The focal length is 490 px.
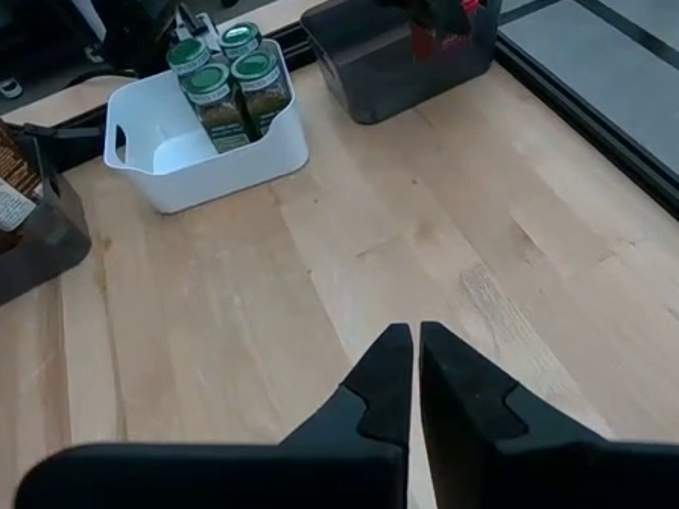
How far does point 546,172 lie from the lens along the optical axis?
458mm

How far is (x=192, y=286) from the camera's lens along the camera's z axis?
18.71 inches

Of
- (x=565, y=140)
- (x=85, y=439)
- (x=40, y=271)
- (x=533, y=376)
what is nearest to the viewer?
(x=533, y=376)

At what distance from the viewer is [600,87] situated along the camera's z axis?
1665 millimetres

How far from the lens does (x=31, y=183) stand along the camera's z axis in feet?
1.633

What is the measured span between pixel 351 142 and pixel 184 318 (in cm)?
25.4

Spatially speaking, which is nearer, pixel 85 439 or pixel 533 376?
pixel 533 376

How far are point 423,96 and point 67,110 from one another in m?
0.480

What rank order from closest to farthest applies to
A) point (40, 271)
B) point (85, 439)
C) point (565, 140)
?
point (85, 439) → point (565, 140) → point (40, 271)

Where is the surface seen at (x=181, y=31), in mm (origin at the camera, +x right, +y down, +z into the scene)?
(-173, -246, 546)

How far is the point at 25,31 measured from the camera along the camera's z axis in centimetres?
228.4

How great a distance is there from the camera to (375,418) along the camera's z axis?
6.3 centimetres

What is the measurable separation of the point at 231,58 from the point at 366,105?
14.5 centimetres

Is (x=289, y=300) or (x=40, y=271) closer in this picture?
(x=289, y=300)

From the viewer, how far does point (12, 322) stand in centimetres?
50.0

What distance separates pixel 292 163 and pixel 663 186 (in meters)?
0.348

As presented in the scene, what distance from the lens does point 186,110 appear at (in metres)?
0.578

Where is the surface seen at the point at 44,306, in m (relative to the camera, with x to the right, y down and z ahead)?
(-0.295, 0.052, 0.503)

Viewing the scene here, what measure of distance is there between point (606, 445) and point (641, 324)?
15.15 inches

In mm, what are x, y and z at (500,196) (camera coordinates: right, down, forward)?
(152, -54, 454)

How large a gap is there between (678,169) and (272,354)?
4.917 feet

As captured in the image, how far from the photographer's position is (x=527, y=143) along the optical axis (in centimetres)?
48.2

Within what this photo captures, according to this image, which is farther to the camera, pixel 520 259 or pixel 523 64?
pixel 523 64
